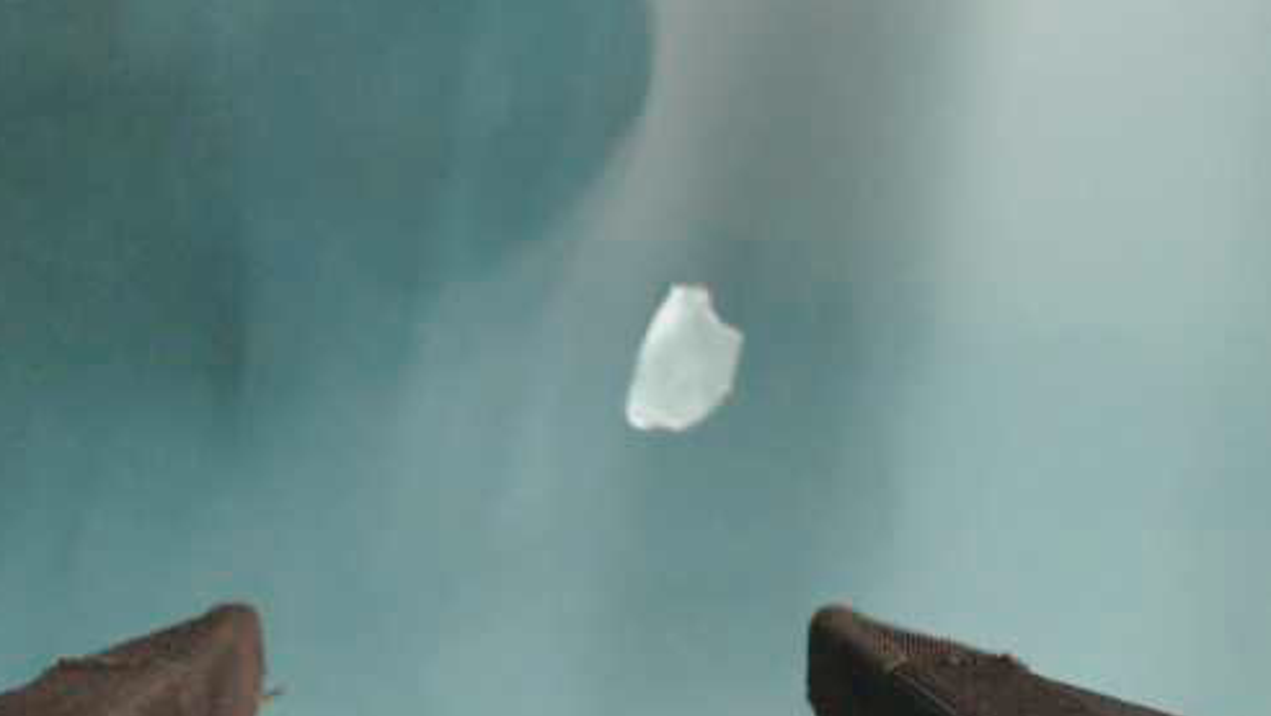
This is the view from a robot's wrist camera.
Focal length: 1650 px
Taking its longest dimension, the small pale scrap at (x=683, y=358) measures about two centimetres.
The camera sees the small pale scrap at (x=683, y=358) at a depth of twenty centimetres.
